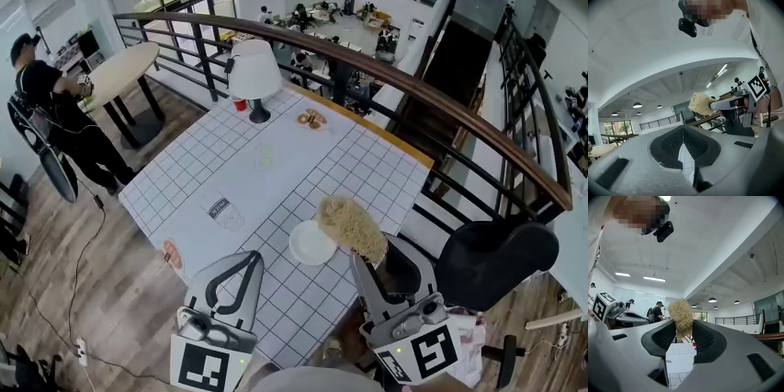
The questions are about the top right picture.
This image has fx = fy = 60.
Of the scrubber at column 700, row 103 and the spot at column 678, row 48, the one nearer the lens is the scrubber at column 700, row 103.
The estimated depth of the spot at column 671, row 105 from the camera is 6.24 m.
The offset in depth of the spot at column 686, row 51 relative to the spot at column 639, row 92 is -2.32 m.
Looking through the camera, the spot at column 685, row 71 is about 3.50 m away.
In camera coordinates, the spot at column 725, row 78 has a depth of 5.46 m.
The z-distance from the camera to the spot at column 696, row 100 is 0.20 m.
